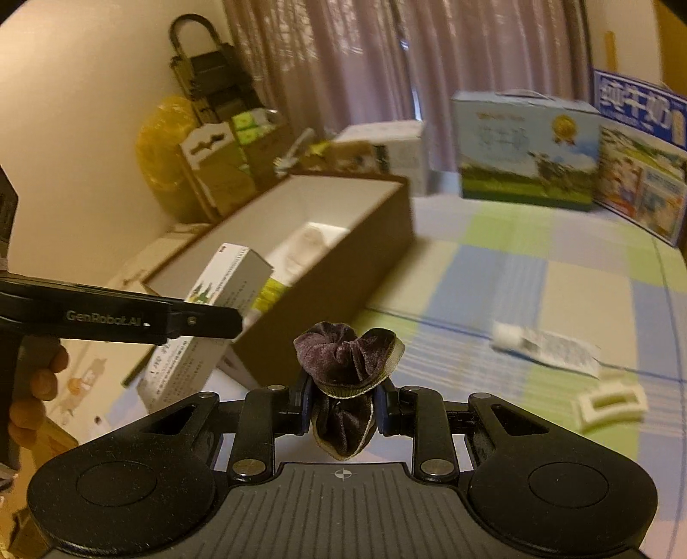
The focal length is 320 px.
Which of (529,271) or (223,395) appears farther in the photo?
(529,271)

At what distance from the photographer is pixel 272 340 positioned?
29.2cm

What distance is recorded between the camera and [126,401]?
1.206 ft

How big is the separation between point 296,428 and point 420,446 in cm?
4.3

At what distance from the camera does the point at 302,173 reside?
538 millimetres

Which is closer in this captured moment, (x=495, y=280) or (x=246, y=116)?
(x=495, y=280)

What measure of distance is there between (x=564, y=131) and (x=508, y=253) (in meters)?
0.24

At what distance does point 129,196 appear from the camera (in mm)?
1294

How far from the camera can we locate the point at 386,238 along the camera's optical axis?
41.4 centimetres

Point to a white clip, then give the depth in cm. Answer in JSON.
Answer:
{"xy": [610, 404], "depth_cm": 21.3}

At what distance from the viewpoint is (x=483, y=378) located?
0.993ft

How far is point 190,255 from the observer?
17.16 inches

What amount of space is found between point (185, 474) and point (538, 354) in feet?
1.11

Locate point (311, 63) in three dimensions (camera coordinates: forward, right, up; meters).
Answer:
(1.354, -0.173, 1.216)

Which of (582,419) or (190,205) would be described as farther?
(190,205)

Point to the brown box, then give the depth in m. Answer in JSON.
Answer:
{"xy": [365, 258], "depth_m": 0.388}

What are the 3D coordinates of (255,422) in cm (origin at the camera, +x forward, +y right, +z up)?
(7.6, -2.3, -3.2)

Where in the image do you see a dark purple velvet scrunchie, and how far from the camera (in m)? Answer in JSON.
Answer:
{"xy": [348, 366], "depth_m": 0.110}

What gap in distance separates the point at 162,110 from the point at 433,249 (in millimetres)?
1494

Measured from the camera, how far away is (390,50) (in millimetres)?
1127
